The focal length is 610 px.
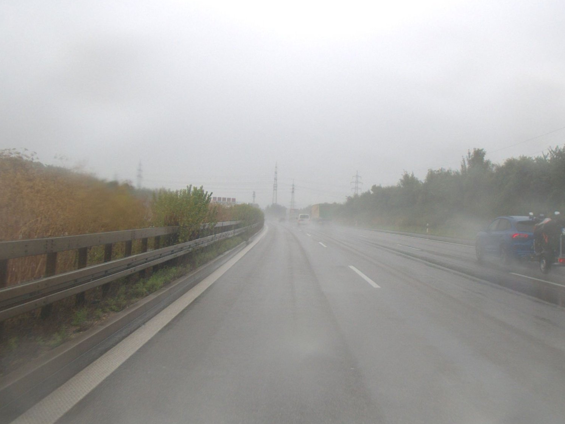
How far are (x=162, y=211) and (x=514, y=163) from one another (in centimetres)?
4844

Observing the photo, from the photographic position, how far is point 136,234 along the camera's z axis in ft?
38.1

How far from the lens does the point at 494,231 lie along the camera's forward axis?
21686 mm

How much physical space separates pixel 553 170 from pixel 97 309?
43.4 metres

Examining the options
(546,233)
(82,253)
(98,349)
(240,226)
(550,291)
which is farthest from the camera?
(240,226)

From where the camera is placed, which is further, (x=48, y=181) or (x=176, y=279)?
(x=176, y=279)

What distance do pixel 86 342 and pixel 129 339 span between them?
0.94 metres

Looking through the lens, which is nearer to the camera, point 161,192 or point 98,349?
point 98,349

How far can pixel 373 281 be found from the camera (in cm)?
1463

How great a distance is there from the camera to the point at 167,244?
15831 mm

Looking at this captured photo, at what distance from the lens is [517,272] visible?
16922mm

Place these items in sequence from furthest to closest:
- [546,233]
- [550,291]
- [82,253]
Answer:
1. [546,233]
2. [550,291]
3. [82,253]

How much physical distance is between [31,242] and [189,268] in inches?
304

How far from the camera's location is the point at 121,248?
1238 centimetres

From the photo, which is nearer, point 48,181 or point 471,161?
point 48,181

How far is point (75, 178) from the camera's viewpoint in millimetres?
8945

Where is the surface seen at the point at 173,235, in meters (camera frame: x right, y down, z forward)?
(-2.92, 0.61, 16.54)

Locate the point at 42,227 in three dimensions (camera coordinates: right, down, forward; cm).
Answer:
(-300, 19, 780)

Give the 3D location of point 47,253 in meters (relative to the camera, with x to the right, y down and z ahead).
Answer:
(-2.81, 0.47, 7.45)

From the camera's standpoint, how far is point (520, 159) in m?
52.5

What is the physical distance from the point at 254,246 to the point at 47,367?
977 inches

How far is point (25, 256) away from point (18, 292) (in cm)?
57

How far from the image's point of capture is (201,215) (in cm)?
1753
